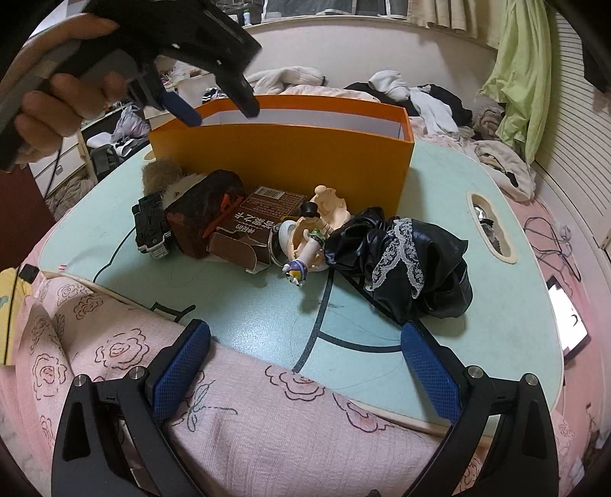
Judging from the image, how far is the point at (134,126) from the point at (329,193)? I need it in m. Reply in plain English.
Best guess: 1.729 m.

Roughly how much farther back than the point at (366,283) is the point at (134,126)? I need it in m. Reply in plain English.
About 0.986 m.

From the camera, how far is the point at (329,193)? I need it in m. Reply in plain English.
Maybe 0.150 m.

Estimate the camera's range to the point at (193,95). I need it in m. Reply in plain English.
It's roughly 1.101 m from the lens.

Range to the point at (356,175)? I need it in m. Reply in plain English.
The depth is 0.144 m.

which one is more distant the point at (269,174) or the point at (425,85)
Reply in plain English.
I'd go with the point at (425,85).

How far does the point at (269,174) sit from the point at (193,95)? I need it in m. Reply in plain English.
roughly 1.495 m

